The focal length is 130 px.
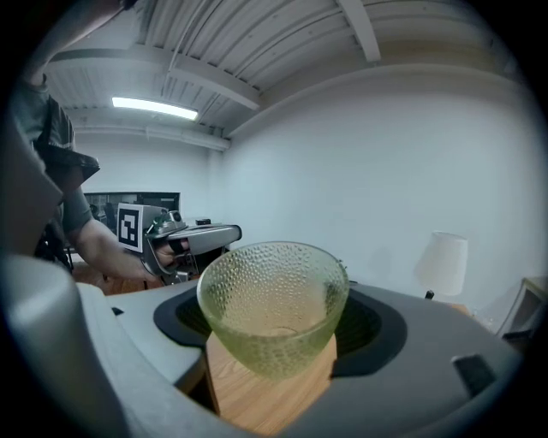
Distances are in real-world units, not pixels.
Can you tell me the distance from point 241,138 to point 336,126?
5.204 ft

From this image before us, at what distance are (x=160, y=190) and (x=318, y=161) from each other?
283.0 cm

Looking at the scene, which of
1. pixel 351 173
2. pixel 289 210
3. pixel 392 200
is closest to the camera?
pixel 392 200

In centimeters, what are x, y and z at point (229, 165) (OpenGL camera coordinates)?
(-81.5, 93.5, -229.7)

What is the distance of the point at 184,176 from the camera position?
2.382 metres

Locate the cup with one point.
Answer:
[272, 304]

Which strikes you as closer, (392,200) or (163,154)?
(392,200)

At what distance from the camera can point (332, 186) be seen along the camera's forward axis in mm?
1091

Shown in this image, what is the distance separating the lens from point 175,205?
2.547 m

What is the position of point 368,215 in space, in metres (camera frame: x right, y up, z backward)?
(0.750, 0.001, -0.894)

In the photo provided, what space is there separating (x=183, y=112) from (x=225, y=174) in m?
1.359

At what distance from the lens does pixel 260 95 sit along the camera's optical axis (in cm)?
148.1

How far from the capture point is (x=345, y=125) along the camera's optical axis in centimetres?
92.0

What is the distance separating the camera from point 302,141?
1.249 metres

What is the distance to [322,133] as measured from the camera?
1.090 metres

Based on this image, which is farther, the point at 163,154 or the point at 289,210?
the point at 163,154

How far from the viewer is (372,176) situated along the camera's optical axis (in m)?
0.847

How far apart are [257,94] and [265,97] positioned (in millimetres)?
152
